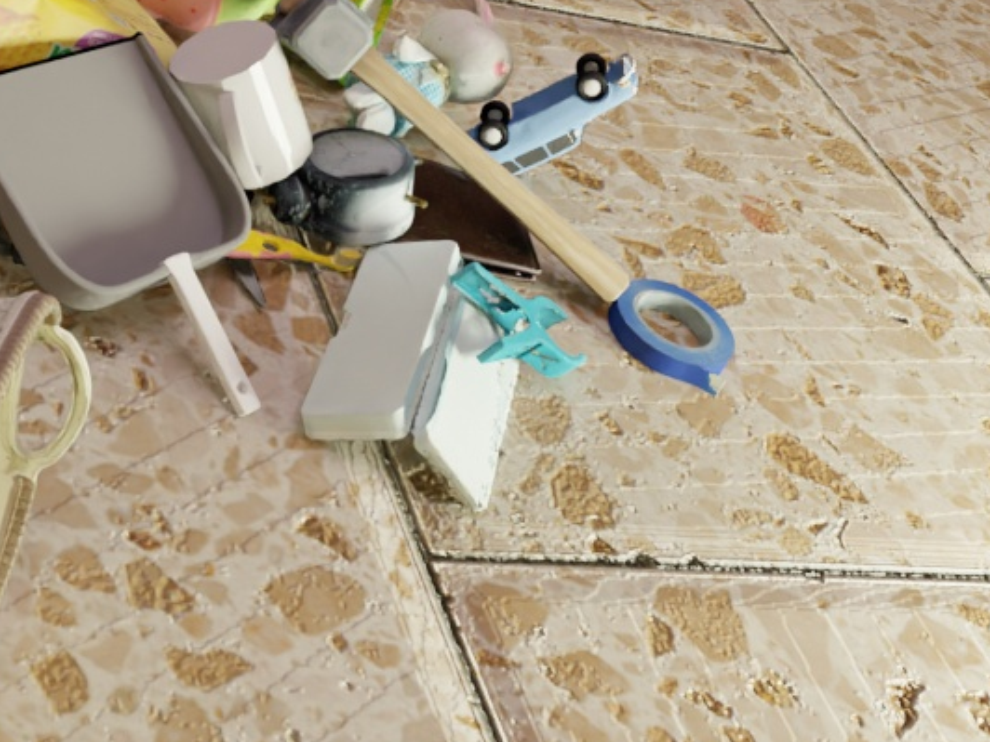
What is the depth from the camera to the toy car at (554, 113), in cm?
131.6
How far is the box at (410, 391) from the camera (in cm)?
108.9
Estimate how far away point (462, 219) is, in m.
1.232
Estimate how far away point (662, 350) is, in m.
1.226
